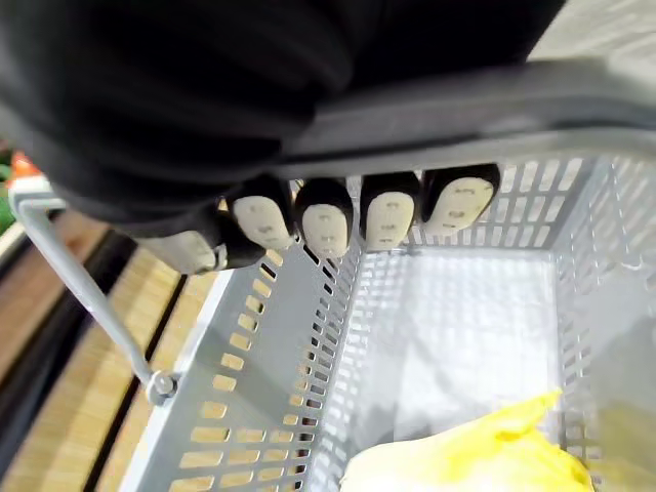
the depth at the surface at (219, 180)?
1. 31 millimetres 2. 63 millimetres
=> 2
From where this photo was taken, how far away is the basket wall at (267, 337)?
1. 814 millimetres 2. 421 millimetres 3. 217 millimetres
=> 3
The grey handle at (441, 104) is how far from the camera?
1. 35 millimetres 2. 90 millimetres 3. 56 millimetres
=> 3
Note to self: check how much farther the surface at (432, 231) is from the camera than the surface at (440, 160).
1. 15 millimetres 2. 27 millimetres 3. 49 millimetres 4. 8 millimetres
=> 2
